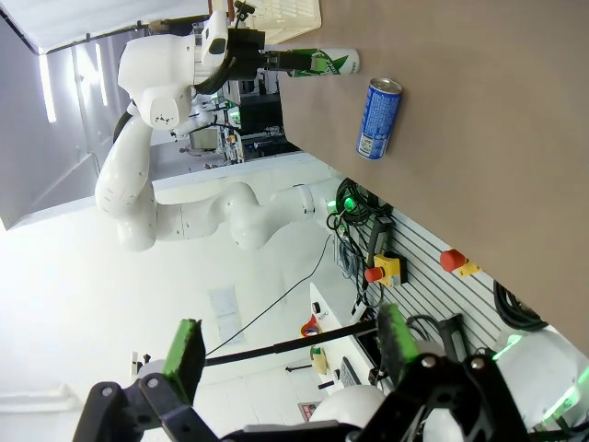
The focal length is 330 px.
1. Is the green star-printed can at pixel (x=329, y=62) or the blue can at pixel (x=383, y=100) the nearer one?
The blue can
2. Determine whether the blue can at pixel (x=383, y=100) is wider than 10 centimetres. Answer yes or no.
No
